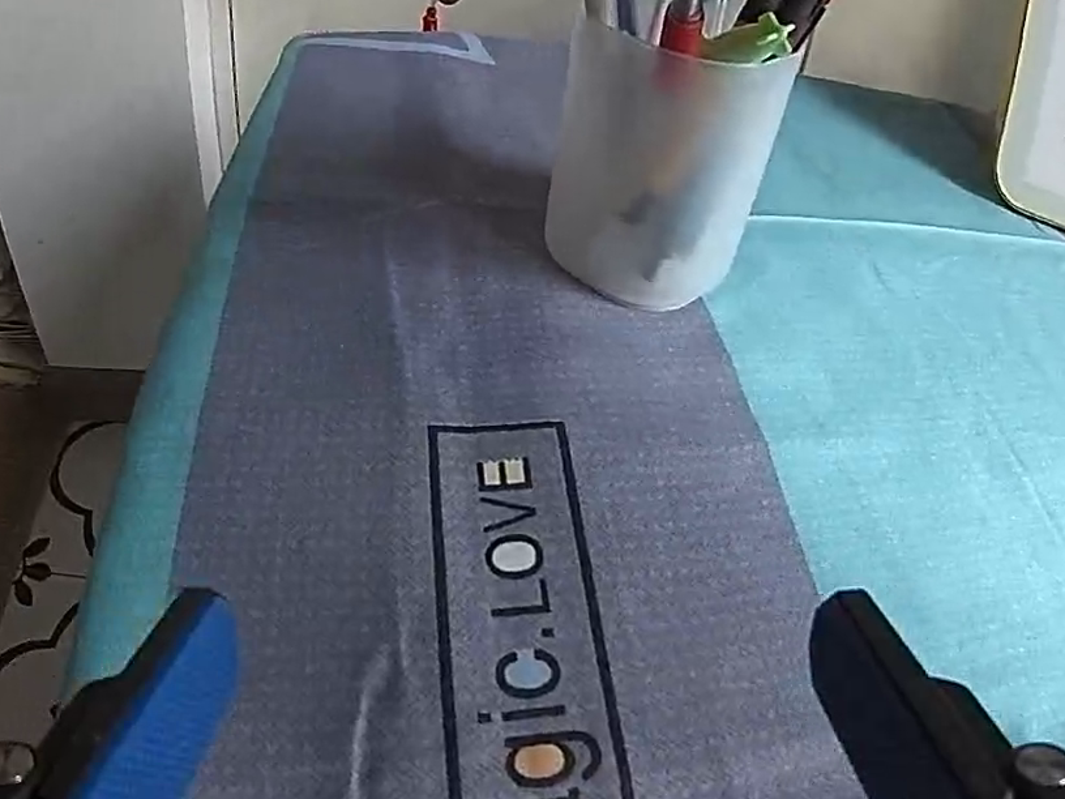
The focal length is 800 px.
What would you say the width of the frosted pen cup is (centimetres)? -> 6.8 cm
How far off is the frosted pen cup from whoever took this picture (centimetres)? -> 23.1 cm
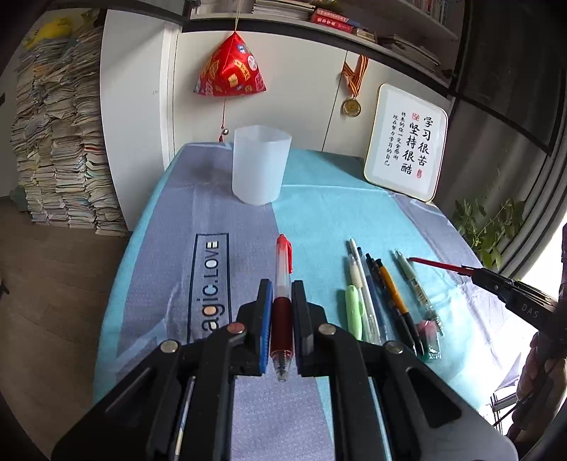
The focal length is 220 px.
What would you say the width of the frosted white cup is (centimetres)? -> 7.0 cm
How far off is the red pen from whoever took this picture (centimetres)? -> 9.4 cm
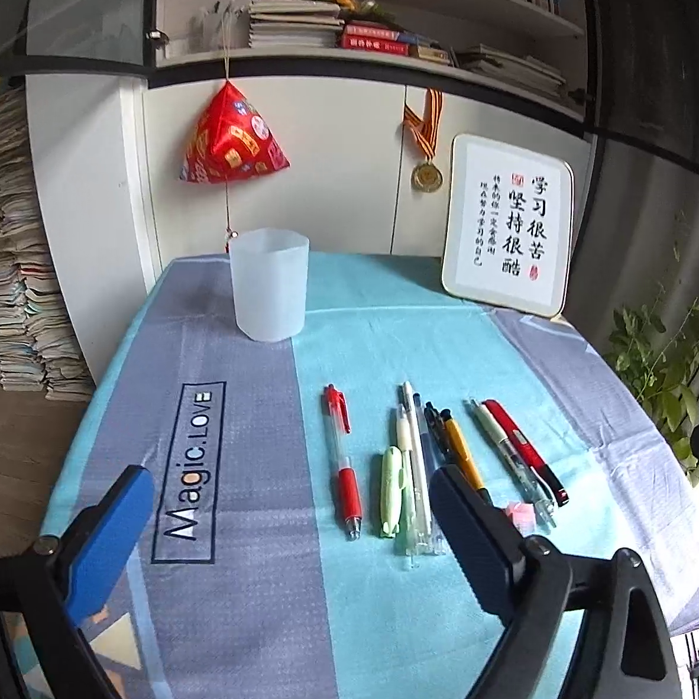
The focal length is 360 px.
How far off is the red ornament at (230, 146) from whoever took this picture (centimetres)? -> 48.0 cm
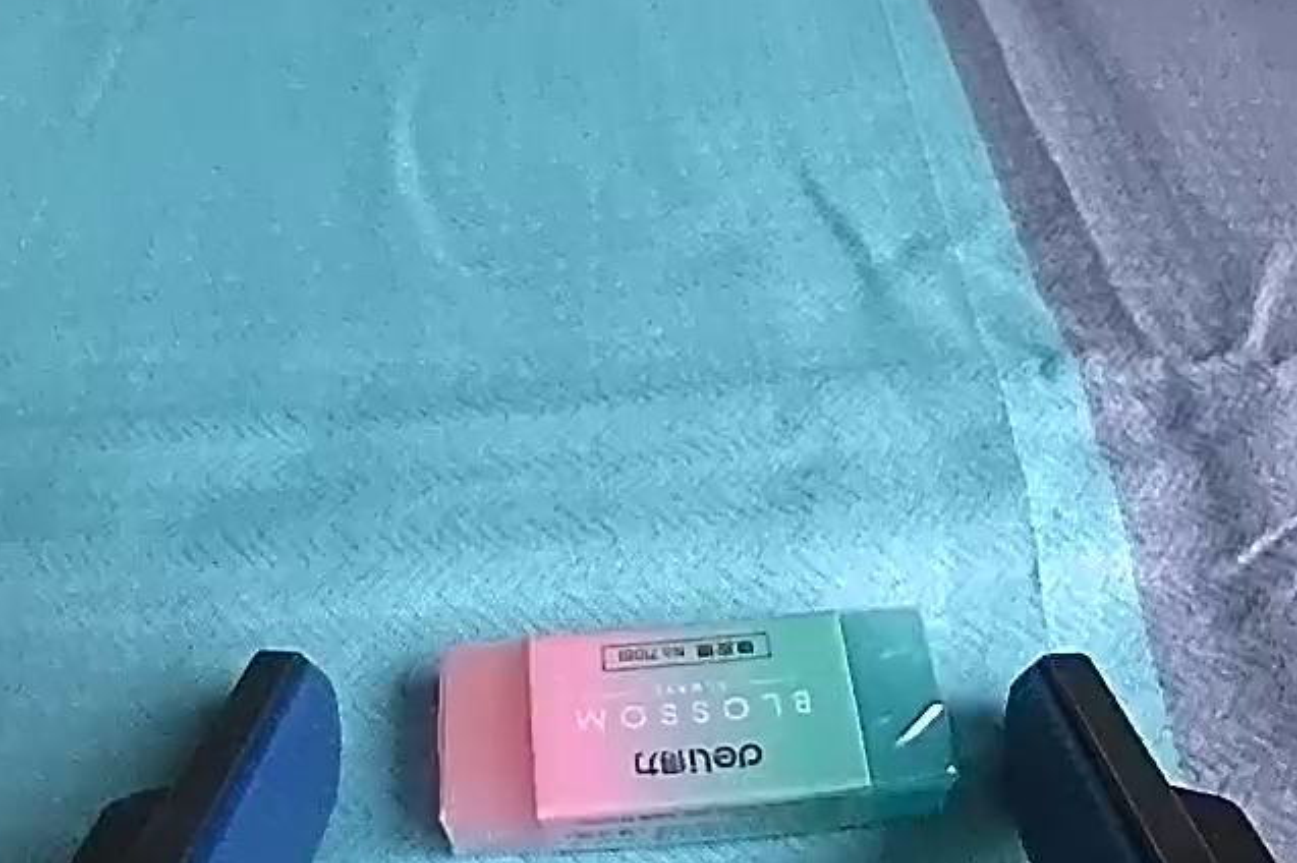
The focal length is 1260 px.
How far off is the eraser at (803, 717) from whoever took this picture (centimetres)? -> 11.4 cm
